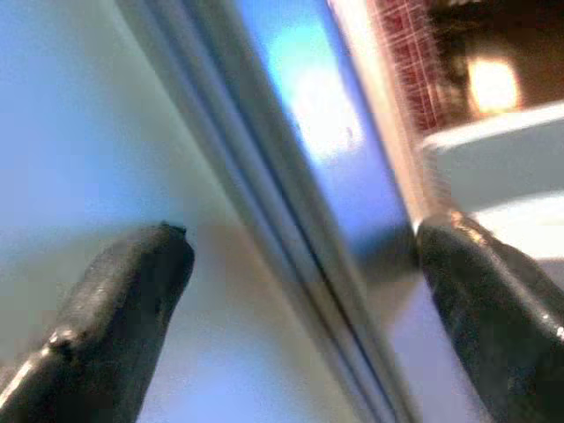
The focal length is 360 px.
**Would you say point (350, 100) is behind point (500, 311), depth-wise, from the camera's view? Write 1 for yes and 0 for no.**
1

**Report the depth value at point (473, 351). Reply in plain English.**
2.9 inches from the camera.

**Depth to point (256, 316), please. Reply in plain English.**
The depth is 4.1 inches.

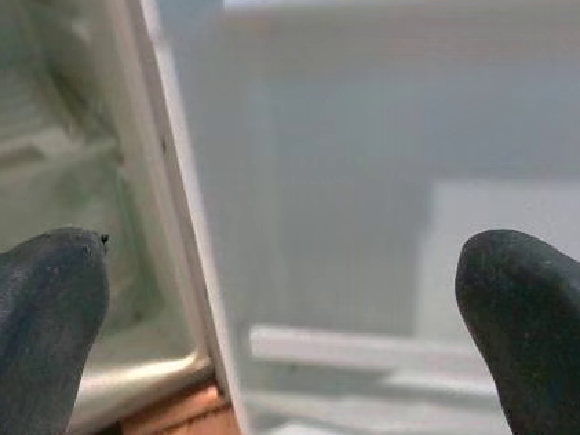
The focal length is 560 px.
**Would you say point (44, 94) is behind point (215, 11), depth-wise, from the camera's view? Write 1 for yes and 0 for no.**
1

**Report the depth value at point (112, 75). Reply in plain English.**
17.6 inches from the camera.

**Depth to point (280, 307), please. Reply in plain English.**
The depth is 16.8 inches.

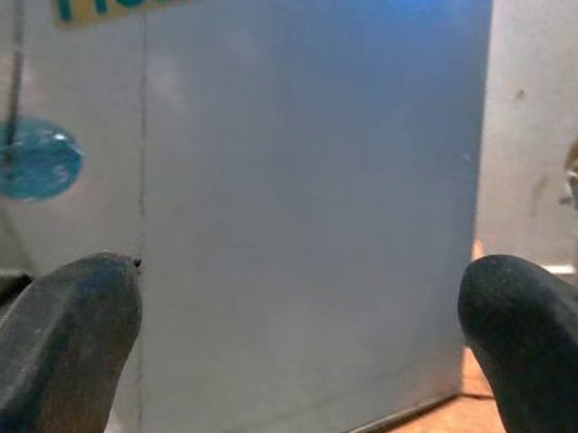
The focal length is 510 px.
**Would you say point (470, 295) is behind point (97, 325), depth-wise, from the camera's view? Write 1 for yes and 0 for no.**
1

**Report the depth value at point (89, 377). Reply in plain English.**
2.9 inches from the camera.

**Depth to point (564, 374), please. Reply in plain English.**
The depth is 2.7 inches.

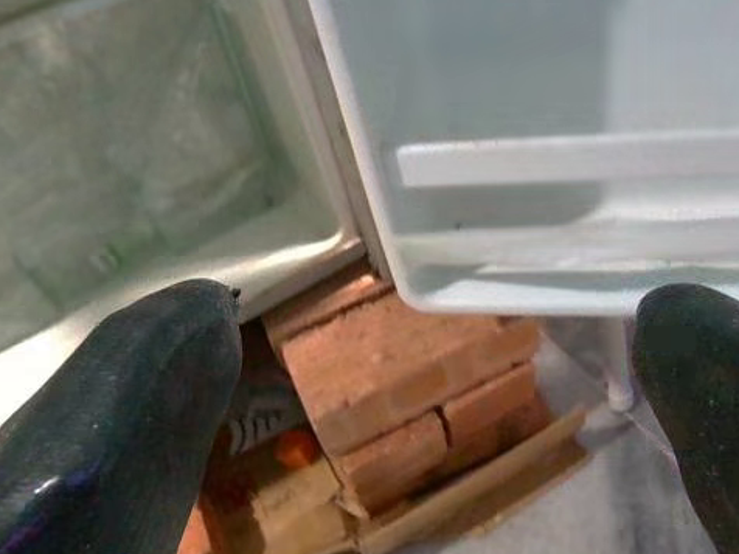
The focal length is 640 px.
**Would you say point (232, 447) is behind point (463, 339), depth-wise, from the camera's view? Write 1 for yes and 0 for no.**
1

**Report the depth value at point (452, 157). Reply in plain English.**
13.5 inches from the camera.

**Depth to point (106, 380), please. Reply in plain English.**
The depth is 2.6 inches.

